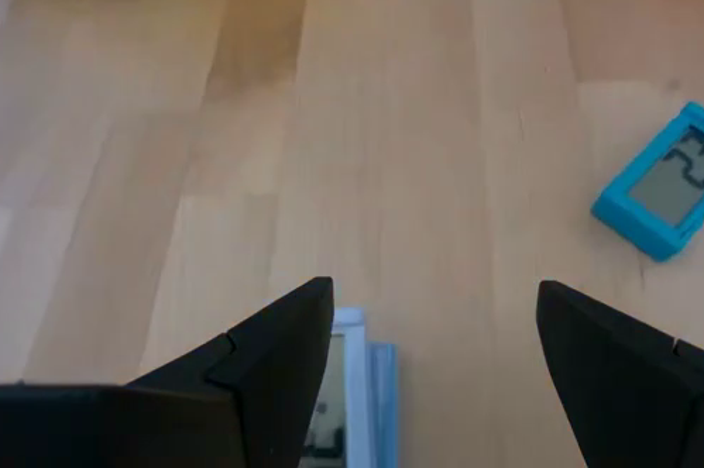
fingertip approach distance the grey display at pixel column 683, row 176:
7.9 cm
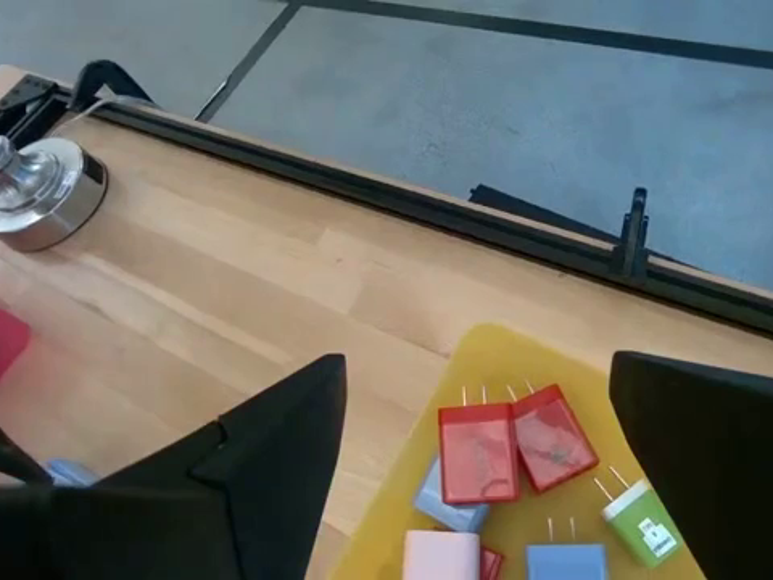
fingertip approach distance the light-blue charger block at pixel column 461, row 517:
14.9 cm
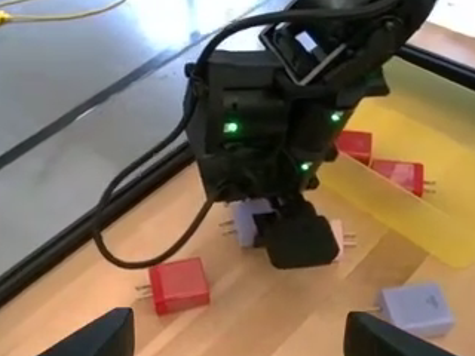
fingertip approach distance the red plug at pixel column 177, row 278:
34.1 cm
